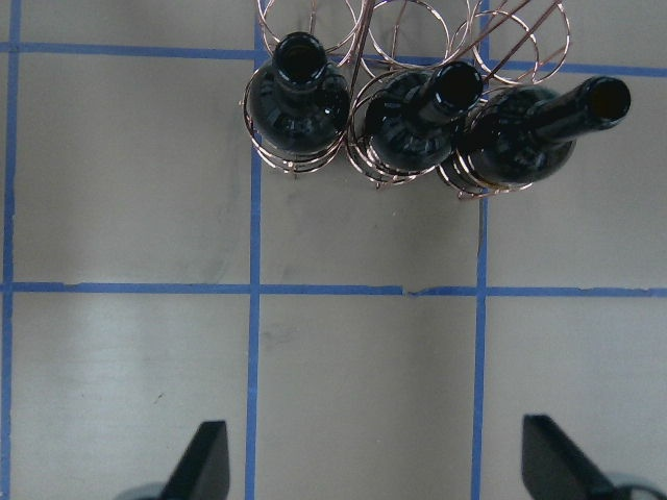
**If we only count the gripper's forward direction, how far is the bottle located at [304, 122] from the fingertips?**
Projected onto the approach axis, the distance from the fingertips to the bottle located at [304, 122] comes to 17.8 cm.

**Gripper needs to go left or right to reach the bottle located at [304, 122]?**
The bottle located at [304, 122] is positioned to the gripper's left.

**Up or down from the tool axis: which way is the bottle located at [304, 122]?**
To aim directly at the bottle located at [304, 122], the end effector must shift, in its own frame, up.

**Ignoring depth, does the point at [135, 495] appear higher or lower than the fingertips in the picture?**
The point at [135, 495] is lower in the picture.

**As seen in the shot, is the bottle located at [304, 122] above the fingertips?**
Yes.

